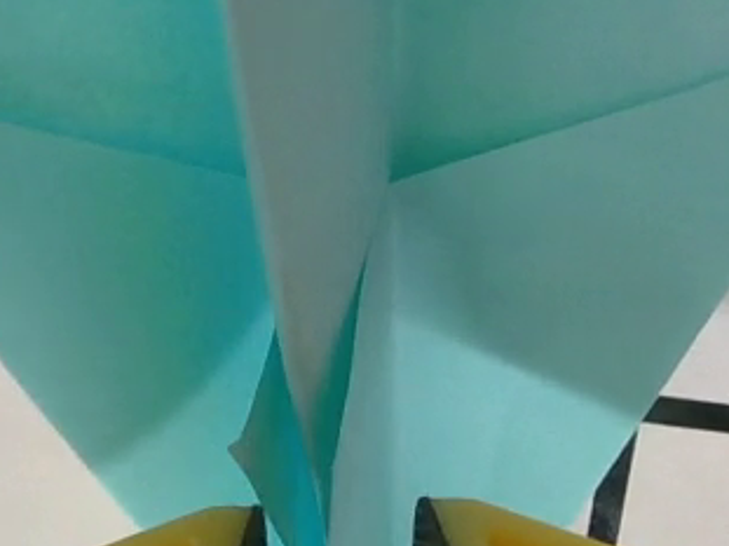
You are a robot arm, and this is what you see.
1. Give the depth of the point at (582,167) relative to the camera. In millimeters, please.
That's 111 mm.
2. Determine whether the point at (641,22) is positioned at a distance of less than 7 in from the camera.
Yes.
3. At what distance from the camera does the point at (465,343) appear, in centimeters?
Roughly 12 cm.
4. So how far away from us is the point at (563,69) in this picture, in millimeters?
Depth: 108 mm.
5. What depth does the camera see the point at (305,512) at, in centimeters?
That's 11 cm.
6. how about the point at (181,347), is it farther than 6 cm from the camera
Yes.
